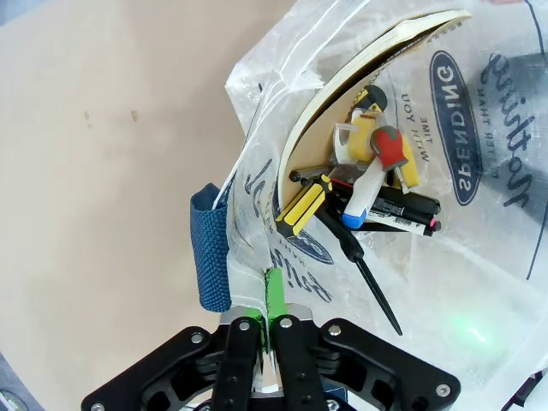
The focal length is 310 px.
The actual distance between point (x=165, y=150) and point (x=175, y=253) is close to 4.6 inches.
The actual distance between point (x=137, y=184) and point (x=44, y=381) is close to 13.8 inches.
The actual distance between point (x=54, y=134) and point (x=149, y=379) is close to 12.8 inches.
